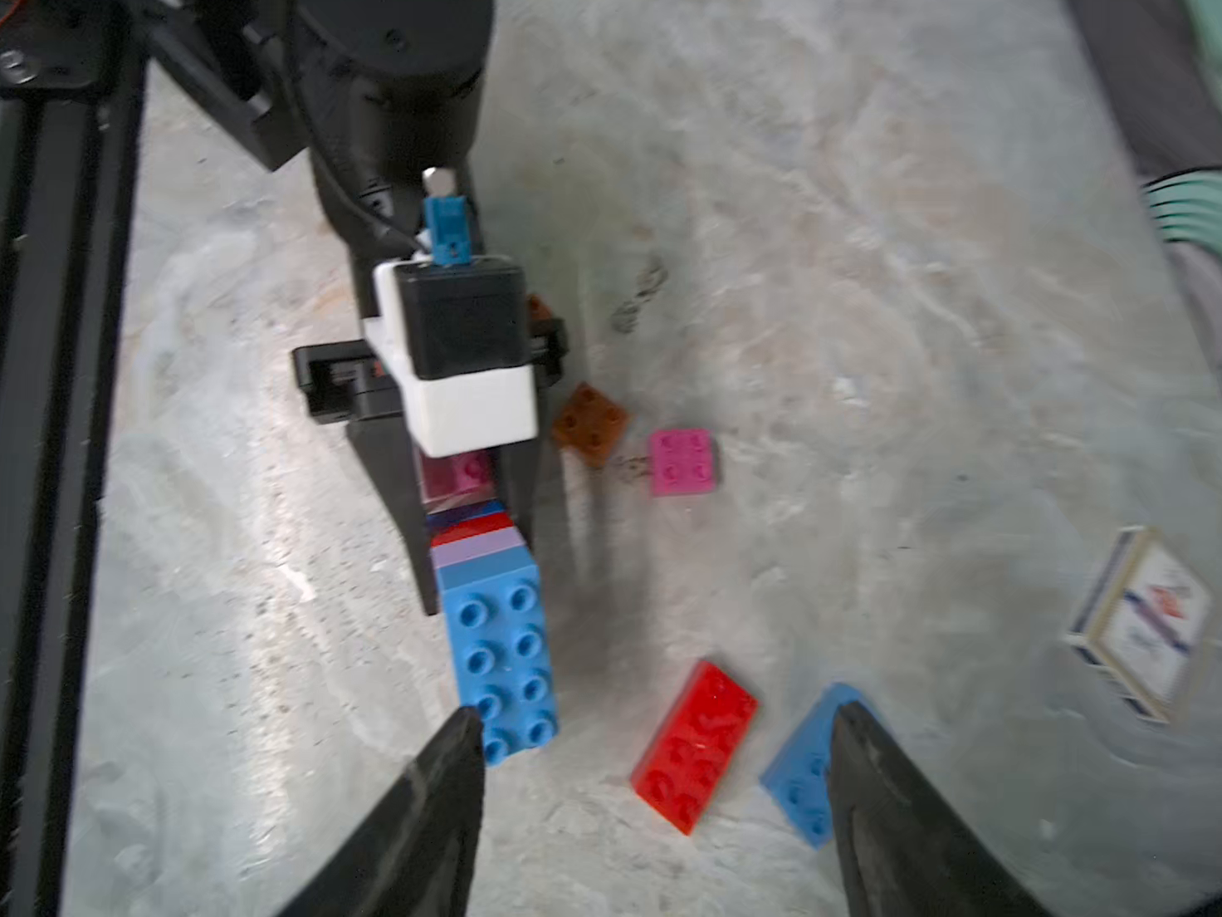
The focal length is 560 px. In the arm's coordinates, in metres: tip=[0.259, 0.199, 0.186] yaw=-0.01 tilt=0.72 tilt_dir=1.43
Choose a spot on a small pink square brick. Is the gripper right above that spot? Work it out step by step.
Small pink square brick: at (678, 449)
Where the gripper would land: (605, 620)
Gap right in the image ≈ 0.035 m
Gap up in the image ≈ 0.079 m
Image right, in the arm's axes = (cos(yaw), sin(yaw)) = (cos(-0.01), sin(-0.01)) = (1.000, -0.010)
Image up, in the arm's axes = (-sin(yaw), cos(yaw)) = (0.010, 1.000)
Move = gap right * image right + gap up * image up = 0.035 * (1.000, -0.010) + 0.079 * (0.010, 1.000) = (0.036, 0.079) m
Target = tip + move = (0.259, 0.199) + (0.036, 0.079) = (0.295, 0.278) m
Length of the move = sqrt(0.036^2 + 0.079^2) = 0.087 m
Lined up (within 0.02 m)? 0.087 >= 0.02, so no
